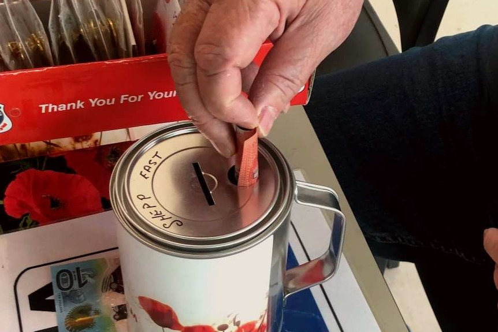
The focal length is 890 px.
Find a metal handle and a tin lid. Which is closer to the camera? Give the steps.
Metal handle: pixel (335, 245), depth ≈ 57.9 cm
Tin lid: pixel (196, 191), depth ≈ 51.3 cm
Comparison: 51.3 < 57.9
Answer: tin lid
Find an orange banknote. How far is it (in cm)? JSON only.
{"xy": [246, 156], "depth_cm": 50.5}
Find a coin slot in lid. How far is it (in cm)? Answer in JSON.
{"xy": [204, 183], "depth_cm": 51.9}
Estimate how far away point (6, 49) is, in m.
0.62
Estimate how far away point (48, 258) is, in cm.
63.1
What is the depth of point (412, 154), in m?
0.76
